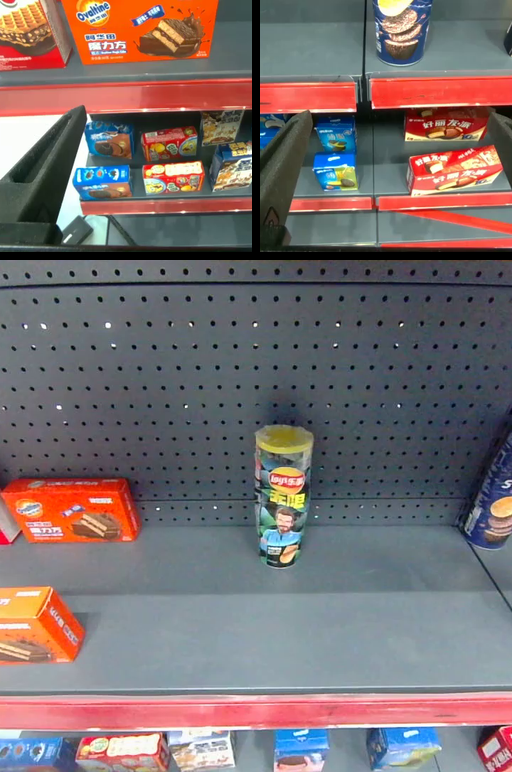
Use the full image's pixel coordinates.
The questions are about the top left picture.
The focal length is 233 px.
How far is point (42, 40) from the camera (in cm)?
26.6
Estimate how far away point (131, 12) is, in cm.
25.0
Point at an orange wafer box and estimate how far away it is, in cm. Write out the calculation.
Location: (143, 31)
Opposite edges: (72, 32), (213, 32)
Size in pixels = 213 − 72 = 141 px
Physical size ≈ 16.3 cm
Depth = focal length × physical size ÷ size in pixels = 233 × 16.3 ÷ 141 = 26.9 cm
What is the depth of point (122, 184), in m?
0.54
